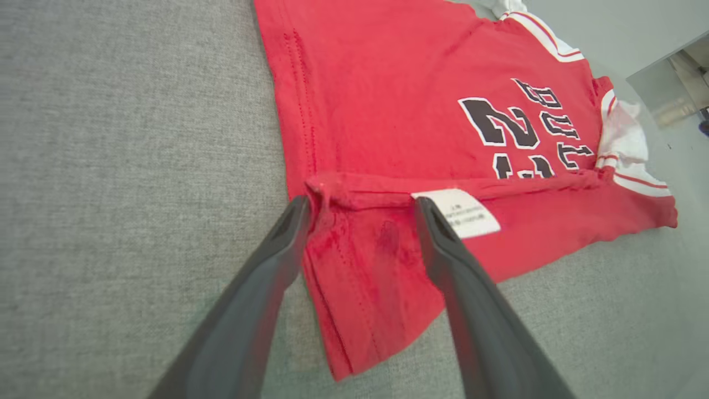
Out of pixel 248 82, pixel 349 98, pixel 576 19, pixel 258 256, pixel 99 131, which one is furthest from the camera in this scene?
pixel 576 19

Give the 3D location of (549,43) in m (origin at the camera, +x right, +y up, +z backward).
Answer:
(0.233, 0.176, -0.314)

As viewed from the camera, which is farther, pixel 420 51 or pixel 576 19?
pixel 576 19

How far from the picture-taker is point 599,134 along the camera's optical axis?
0.289 meters

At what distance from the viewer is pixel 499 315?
6.2 centimetres

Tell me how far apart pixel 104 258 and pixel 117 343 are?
31mm

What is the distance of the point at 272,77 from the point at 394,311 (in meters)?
0.141

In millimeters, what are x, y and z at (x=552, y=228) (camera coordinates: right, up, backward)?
(146, -28, -196)

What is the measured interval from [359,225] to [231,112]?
0.280 ft

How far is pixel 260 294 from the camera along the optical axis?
0.221 ft

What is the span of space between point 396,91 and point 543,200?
142 millimetres

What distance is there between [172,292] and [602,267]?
0.303 m

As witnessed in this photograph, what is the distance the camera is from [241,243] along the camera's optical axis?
0.382 feet

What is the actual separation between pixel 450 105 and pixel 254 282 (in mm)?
182

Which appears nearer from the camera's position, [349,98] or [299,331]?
[299,331]

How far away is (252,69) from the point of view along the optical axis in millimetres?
147

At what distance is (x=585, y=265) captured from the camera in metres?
0.208

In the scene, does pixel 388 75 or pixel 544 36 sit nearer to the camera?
pixel 388 75

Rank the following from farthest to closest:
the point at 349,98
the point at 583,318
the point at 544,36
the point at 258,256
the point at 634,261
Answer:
the point at 544,36, the point at 634,261, the point at 583,318, the point at 349,98, the point at 258,256

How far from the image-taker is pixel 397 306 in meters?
0.134

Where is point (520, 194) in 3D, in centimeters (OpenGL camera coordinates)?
(12.2, -0.3, -19.8)

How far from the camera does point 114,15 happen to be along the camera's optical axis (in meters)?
0.127

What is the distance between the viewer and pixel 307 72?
15.2cm
